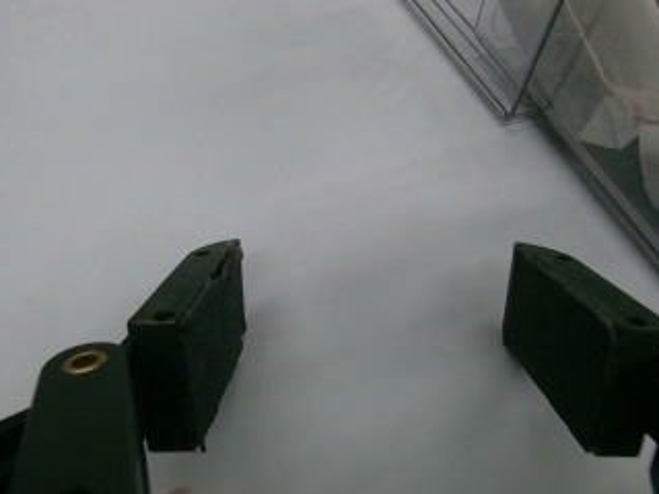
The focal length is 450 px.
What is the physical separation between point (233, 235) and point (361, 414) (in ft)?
0.188

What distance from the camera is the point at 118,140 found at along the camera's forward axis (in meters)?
0.141

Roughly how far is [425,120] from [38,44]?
14.5 centimetres

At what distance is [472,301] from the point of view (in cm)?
11.2

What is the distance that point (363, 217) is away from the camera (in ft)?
0.411

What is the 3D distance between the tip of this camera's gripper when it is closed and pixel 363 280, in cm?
0.3

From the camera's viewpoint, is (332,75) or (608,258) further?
(332,75)

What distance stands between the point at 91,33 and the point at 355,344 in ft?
0.506

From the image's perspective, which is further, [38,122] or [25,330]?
[38,122]

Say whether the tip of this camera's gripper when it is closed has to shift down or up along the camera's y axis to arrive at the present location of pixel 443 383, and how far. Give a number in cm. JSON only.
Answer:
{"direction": "down", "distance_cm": 2.4}

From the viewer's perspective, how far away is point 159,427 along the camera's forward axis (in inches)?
2.68

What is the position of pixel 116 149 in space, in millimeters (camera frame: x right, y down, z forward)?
(-66, -30, 139)

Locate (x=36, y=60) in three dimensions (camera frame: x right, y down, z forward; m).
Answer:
(-0.106, -0.067, 0.161)

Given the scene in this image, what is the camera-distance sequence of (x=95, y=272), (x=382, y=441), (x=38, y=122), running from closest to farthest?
(x=382, y=441) < (x=95, y=272) < (x=38, y=122)

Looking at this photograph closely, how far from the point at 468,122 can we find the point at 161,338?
11.7cm

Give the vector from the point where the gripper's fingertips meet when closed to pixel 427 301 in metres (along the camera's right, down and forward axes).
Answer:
(0.014, 0.006, -0.001)

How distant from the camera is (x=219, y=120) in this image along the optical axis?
0.145 metres

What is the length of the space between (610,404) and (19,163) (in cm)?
16.1

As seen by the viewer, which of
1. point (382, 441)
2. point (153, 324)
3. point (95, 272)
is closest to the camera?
point (153, 324)

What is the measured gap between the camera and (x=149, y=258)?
0.391ft

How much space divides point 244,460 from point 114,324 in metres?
0.046

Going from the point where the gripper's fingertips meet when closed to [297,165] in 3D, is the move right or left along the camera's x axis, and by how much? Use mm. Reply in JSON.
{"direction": "left", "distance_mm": 20}

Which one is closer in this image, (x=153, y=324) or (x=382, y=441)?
(x=153, y=324)

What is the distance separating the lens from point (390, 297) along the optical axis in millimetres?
113

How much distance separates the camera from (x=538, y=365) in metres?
0.081

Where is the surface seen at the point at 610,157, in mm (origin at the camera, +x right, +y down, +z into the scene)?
(81, -26, 127)

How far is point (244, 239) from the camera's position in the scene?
12.2 cm
